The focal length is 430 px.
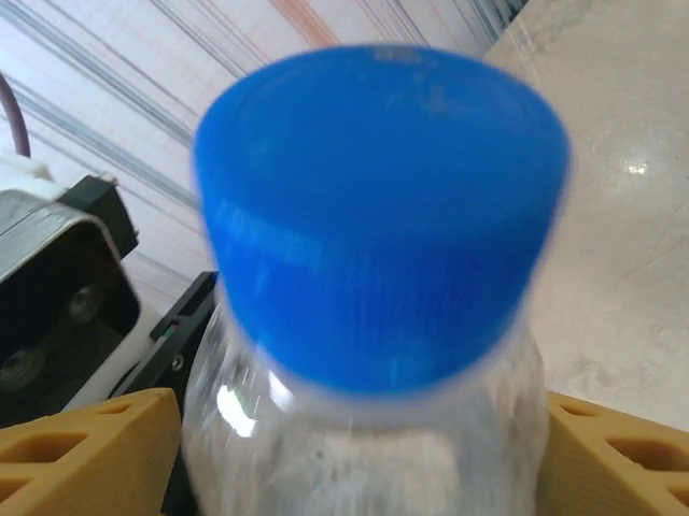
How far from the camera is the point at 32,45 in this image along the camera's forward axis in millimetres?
460

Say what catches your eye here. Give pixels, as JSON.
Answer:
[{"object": "blue cap", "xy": [377, 204]}]

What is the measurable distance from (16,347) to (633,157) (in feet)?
1.633

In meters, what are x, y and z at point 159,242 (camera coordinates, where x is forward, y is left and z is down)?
(0.618, 0.266, -0.019)

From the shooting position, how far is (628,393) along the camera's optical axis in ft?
1.076

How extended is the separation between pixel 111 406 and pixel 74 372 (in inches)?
1.31

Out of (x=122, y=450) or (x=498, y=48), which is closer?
(x=122, y=450)

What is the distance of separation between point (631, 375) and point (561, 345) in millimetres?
58

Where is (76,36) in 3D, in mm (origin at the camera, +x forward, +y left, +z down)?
(473, 298, -247)

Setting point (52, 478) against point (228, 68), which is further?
point (228, 68)

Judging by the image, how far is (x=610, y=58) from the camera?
489 millimetres

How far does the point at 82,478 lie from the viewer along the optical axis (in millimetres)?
61

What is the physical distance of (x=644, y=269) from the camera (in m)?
0.362

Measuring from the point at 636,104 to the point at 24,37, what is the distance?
655mm

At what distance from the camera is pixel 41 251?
8.6cm

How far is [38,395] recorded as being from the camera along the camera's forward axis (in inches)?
3.80

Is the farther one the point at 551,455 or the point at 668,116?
the point at 668,116

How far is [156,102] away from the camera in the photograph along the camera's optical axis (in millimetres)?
538
